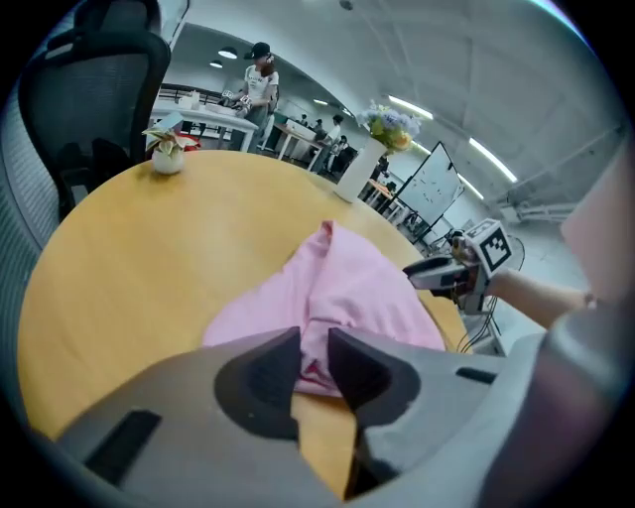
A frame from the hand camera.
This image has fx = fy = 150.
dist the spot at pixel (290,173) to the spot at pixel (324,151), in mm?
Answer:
3383 mm
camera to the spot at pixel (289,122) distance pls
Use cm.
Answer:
276.0 cm
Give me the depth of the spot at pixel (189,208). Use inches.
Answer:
6.7 in
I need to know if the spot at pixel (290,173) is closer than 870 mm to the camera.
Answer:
Yep
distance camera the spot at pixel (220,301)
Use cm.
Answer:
12.2 cm
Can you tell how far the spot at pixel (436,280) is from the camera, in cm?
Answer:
21.0 cm
